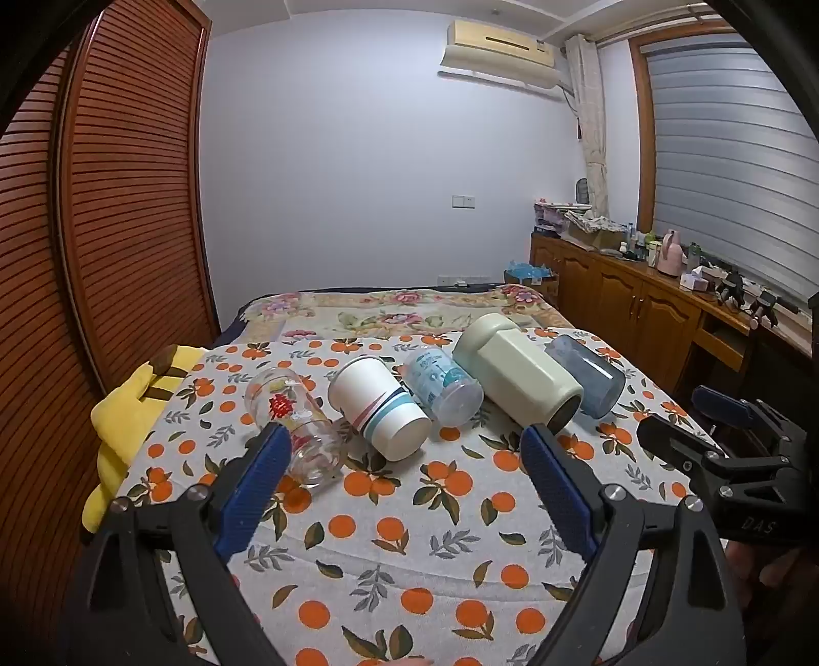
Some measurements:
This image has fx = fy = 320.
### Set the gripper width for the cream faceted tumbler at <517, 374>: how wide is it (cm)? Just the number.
7.4

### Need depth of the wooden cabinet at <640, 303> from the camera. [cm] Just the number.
126.7

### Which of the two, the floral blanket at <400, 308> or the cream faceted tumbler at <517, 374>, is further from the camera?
floral blanket

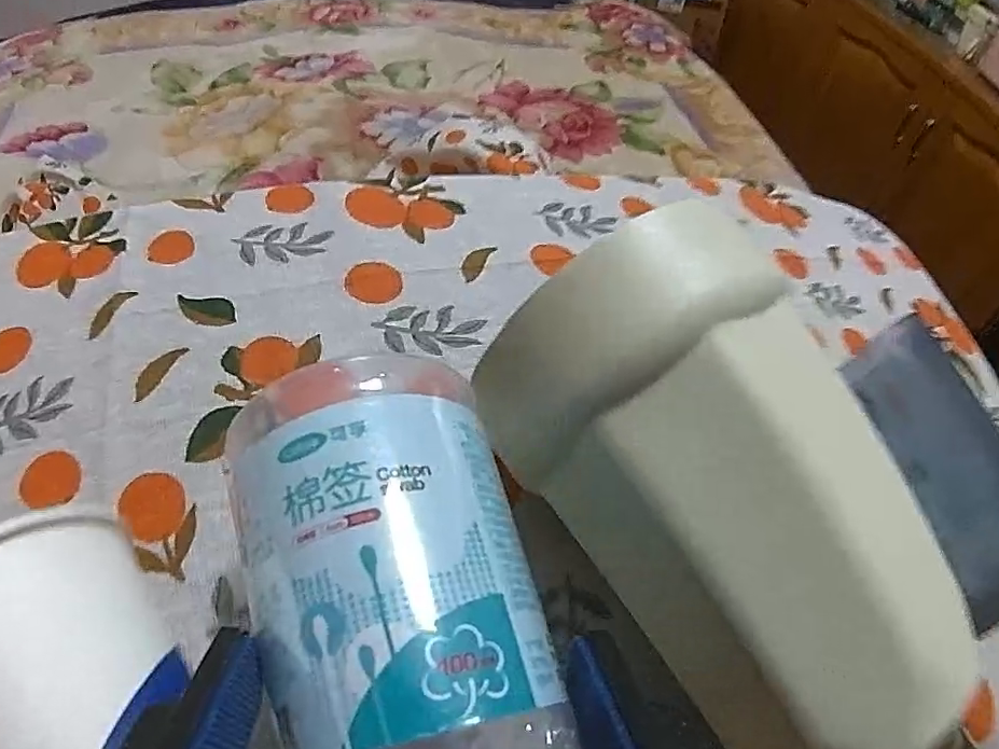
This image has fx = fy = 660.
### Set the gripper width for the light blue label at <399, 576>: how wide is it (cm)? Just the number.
5.0

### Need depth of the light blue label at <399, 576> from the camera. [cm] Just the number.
10.7

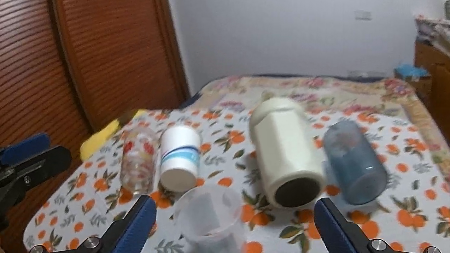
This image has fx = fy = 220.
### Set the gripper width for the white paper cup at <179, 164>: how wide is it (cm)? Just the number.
6.1

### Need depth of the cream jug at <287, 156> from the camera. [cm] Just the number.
22.6

